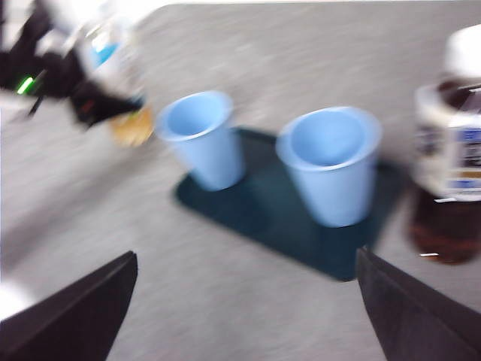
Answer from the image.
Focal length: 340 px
the bottle at (445, 229) separation from fingertips (meters): 0.231
